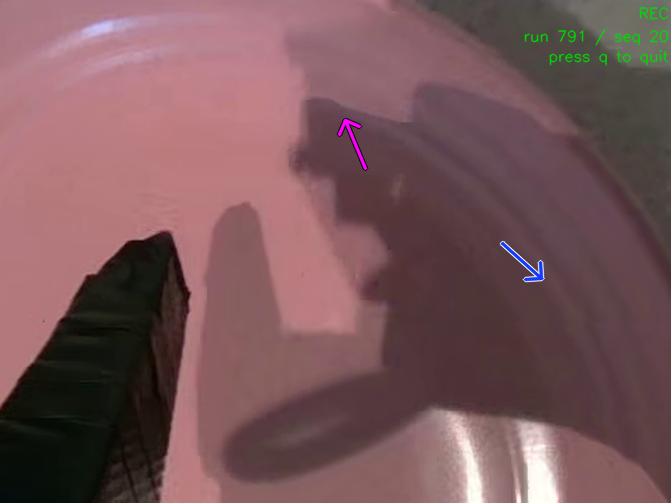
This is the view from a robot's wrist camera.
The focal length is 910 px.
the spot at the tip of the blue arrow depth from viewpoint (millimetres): 156
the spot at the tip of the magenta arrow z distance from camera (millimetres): 169
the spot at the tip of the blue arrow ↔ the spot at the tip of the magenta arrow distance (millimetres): 46
